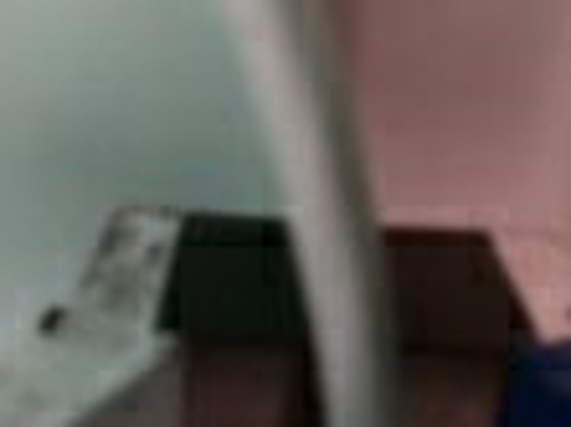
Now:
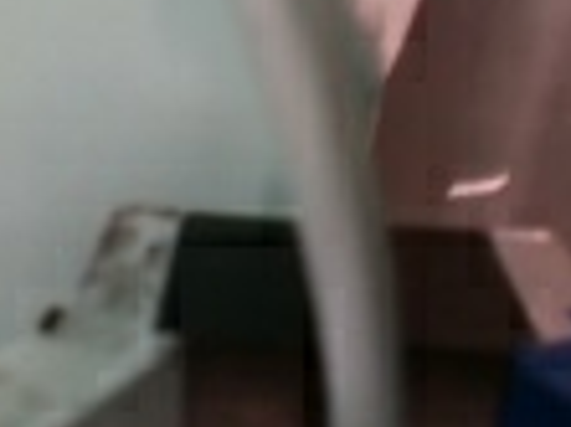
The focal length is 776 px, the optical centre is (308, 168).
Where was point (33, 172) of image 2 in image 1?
out of view
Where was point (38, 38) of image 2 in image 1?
out of view
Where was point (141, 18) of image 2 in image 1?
out of view
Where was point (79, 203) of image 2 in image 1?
out of view
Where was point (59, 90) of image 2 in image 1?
out of view
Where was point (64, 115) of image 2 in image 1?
out of view
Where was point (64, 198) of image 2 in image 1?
out of view
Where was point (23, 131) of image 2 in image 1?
out of view
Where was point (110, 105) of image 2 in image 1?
out of view
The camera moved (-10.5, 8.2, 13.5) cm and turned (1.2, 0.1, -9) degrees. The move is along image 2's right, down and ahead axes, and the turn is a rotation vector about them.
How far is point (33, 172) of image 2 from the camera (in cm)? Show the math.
In image 1: out of view, so can't triangulate
Depth by eye ≈ 9.9 cm
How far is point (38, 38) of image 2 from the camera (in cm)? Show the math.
In image 1: out of view, so can't triangulate
Depth by eye ≈ 9.4 cm
